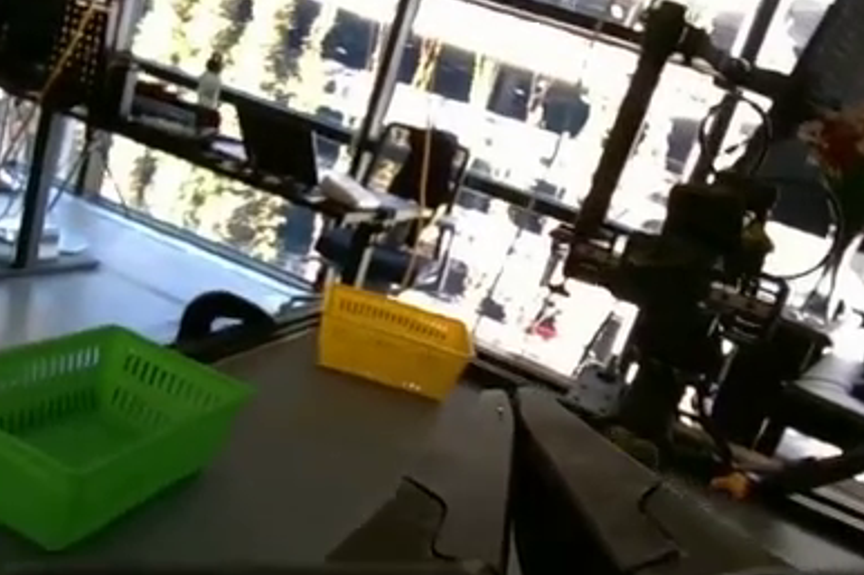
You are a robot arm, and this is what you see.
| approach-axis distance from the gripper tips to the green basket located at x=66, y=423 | 11.8 inches |
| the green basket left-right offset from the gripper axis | 9.6 inches to the left |
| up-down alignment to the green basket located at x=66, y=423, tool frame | 6.6 inches down |
